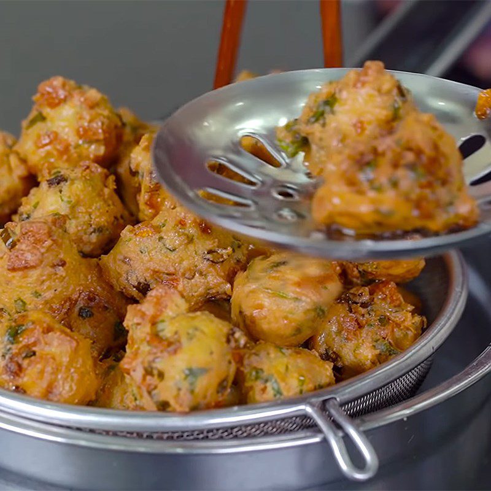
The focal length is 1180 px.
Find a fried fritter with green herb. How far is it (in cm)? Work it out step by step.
Position in the image: (175, 258)
Edge pixels: (102, 258), (245, 258)
Size in pixels = 245 - 102 = 143 px
Actual size ≈ 5.3 cm
Depth = focal length · actual size / size in pixels = 1180 · 5.3 / 143 = 43.7 cm
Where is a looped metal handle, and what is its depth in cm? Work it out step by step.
Position in the image: (339, 441)
Edge pixels: (312, 404), (371, 477)
Size in pixels = √((371 - 312)² + (477 - 404)²) = 94 px
Actual size ≈ 2.9 cm
Depth = focal length · actual size / size in pixels = 1180 · 2.9 / 94 = 36.4 cm
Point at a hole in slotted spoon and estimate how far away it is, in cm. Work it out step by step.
Position in the image: (228, 172)
Edge pixels: (206, 162), (256, 185)
Size in pixels = √((256 - 206)² + (185 - 162)²) = 55 px
Actual size ≈ 2.0 cm
Depth = focal length · actual size / size in pixels = 1180 · 2.0 / 55 = 42.9 cm
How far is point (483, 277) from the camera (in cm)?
54.7
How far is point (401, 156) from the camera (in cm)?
35.7
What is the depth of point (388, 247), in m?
0.347
